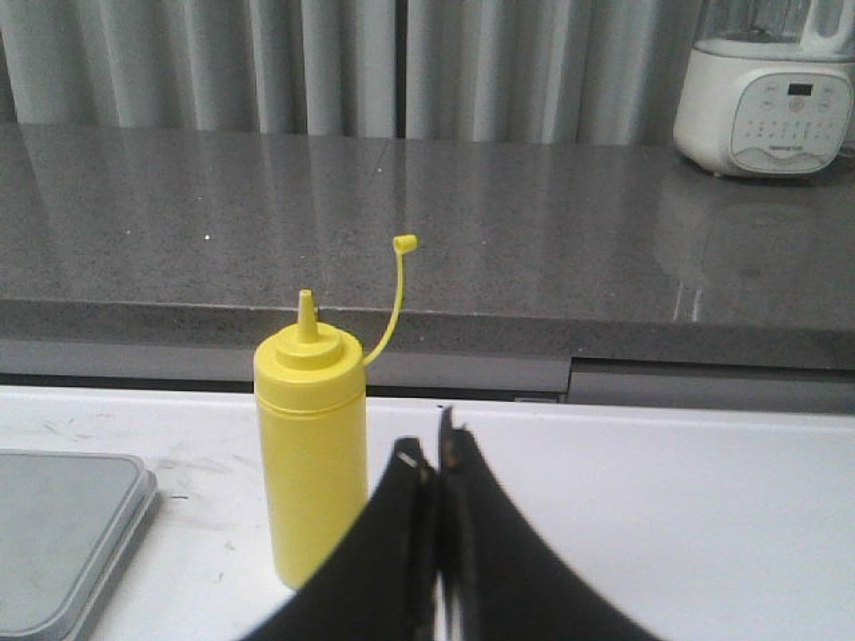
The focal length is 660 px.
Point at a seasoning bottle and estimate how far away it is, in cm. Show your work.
Position in the image: (310, 366)
Edge pixels: (255, 392), (365, 414)
Size in the image = sqrt((365 - 255)^2 + (414 - 392)^2) = 112 px
Physical size ≈ 6.4 cm
Distance from the camera = focal length * physical size / size in the image = 660 * 6.4 / 112 = 37.7 cm
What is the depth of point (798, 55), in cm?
83.9
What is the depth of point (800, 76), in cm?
83.2
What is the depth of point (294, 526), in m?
0.40
